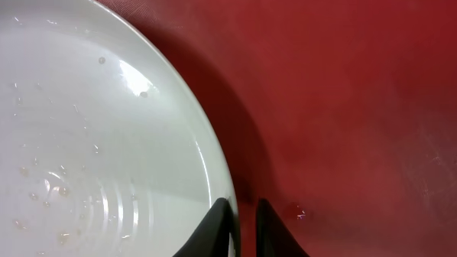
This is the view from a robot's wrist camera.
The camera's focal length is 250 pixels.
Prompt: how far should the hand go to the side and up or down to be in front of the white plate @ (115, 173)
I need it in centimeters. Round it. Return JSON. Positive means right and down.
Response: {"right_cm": -6, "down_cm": 0}

